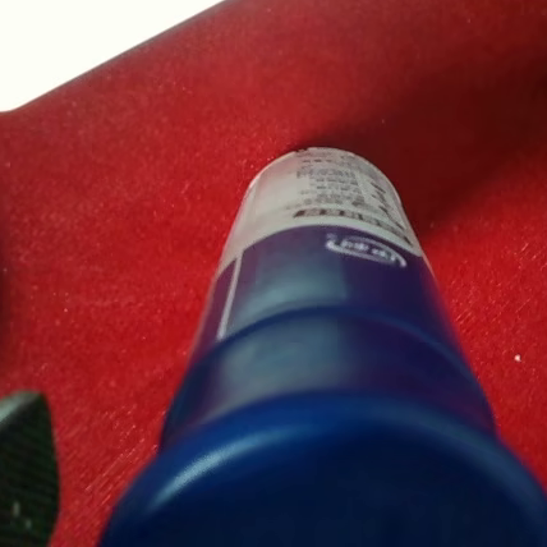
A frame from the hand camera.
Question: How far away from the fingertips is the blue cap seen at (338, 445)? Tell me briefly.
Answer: 5.4 cm in a straight line.

